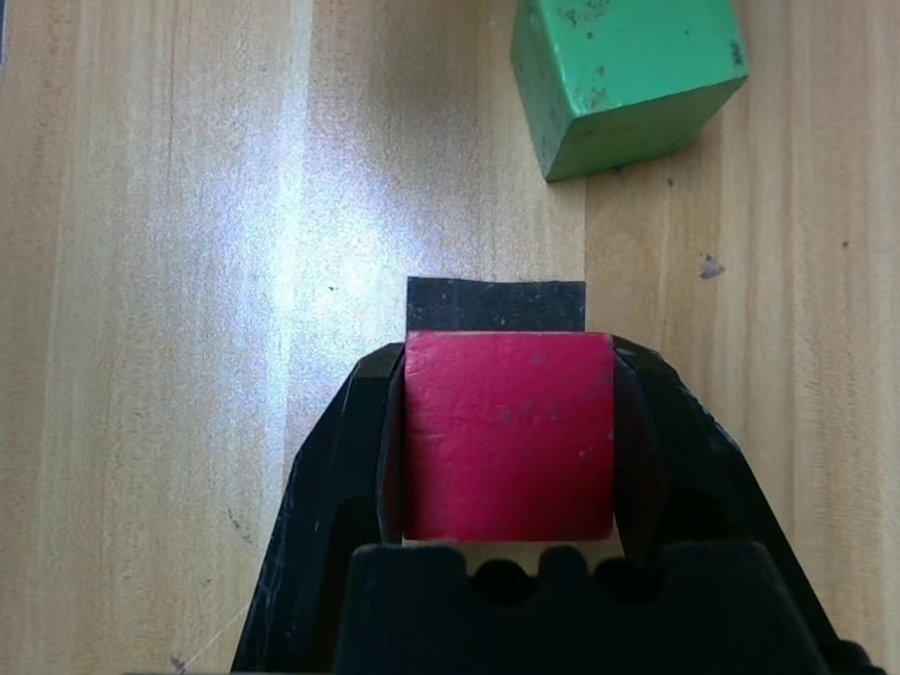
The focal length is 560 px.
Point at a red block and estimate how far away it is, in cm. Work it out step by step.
Location: (508, 453)
Endpoints: (508, 332), (508, 540)
Apparent span = 540 - 332 = 208 px
Real span ≈ 4.0 cm
Distance = focal length * real span / apparent span = 560 * 4.0 / 208 = 10.8 cm
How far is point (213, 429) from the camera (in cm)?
15.0
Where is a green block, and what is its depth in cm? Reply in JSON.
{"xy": [623, 78], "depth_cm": 11.7}
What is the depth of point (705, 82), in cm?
11.6
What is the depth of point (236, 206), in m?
0.155
